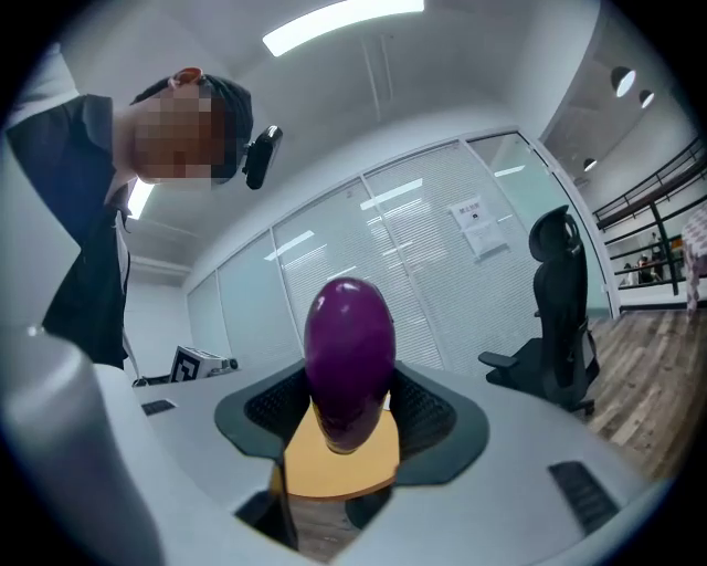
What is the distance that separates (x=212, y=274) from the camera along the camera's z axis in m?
1.912

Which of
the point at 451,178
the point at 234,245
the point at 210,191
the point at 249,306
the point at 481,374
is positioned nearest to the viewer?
the point at 481,374

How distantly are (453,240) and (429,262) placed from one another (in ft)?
0.882

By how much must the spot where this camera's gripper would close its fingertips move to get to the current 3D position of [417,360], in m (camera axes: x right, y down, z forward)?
(0.473, 0.577, 1.033)

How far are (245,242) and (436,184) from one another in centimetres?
211.2

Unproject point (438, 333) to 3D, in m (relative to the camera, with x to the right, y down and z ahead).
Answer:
(0.614, 0.413, 1.128)

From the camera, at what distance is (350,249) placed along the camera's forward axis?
1.401m

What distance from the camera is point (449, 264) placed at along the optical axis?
3.829 feet

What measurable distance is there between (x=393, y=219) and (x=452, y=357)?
1.189 metres

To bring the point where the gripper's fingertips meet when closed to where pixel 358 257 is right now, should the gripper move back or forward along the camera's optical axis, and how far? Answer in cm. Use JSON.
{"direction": "forward", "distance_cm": 126.7}

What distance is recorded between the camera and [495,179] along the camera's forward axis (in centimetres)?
110.2

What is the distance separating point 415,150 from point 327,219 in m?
1.097

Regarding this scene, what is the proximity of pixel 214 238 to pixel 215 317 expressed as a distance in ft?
3.741

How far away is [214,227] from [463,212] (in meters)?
3.114

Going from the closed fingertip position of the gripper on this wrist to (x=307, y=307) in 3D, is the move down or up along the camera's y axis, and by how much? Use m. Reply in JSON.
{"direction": "down", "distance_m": 0.218}

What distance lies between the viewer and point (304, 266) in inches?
59.43

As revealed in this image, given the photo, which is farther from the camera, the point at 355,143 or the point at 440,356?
the point at 355,143

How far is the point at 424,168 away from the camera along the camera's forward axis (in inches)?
51.53

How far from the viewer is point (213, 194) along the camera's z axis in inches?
79.87

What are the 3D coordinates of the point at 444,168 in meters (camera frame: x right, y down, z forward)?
(0.817, -1.001, 1.256)

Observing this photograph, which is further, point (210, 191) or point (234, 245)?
point (210, 191)

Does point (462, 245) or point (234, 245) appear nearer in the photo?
point (462, 245)

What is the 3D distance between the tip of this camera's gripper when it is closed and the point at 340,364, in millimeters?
38

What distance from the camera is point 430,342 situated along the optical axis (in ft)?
3.720

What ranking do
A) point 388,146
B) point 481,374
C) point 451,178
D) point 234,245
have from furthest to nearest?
point 234,245
point 388,146
point 451,178
point 481,374

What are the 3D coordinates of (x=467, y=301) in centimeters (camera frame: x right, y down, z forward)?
(83.7, 17.5, 109.5)

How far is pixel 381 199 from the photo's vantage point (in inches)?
54.50
